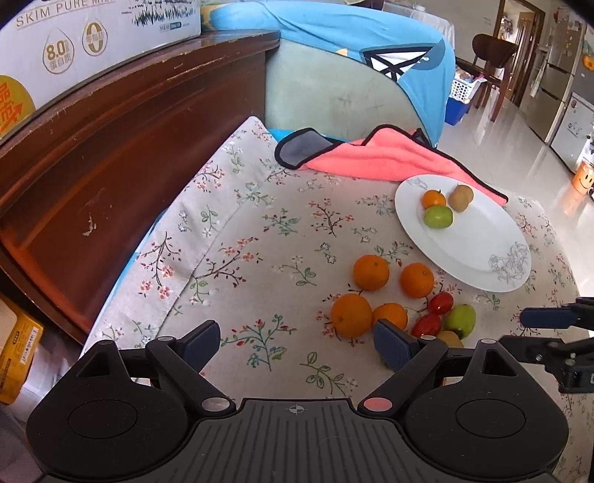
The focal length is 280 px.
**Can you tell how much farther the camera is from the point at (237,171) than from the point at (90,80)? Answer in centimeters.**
18.7 cm

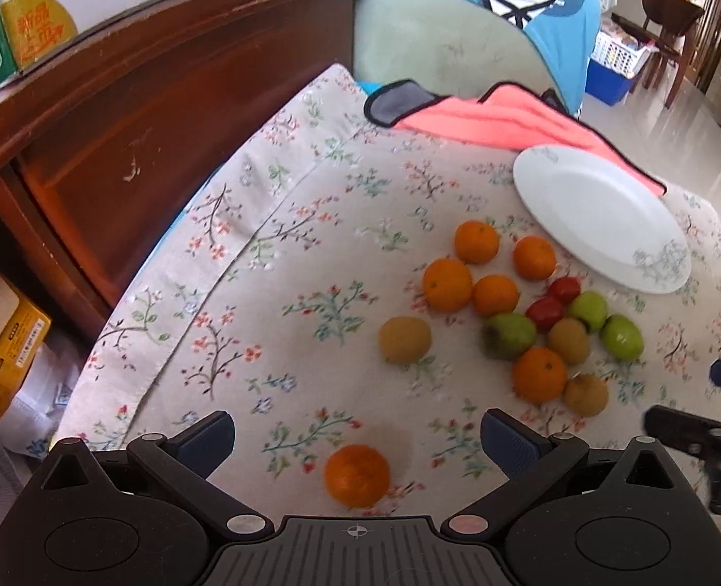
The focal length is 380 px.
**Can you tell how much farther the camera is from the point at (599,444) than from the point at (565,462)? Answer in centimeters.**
11.1 cm

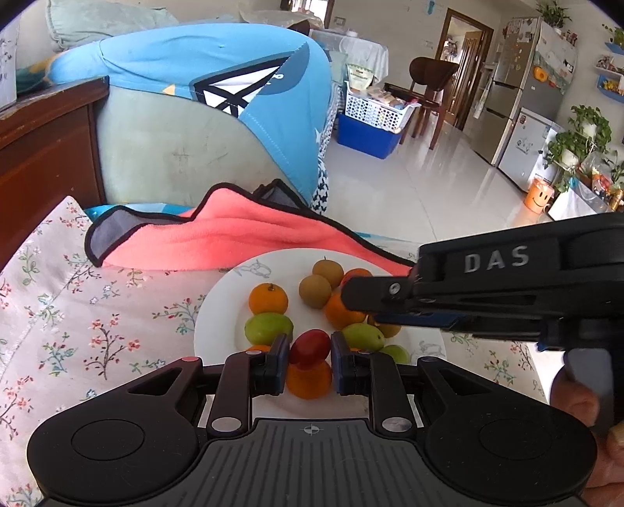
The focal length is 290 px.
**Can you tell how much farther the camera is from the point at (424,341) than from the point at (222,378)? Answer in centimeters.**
15.4 cm

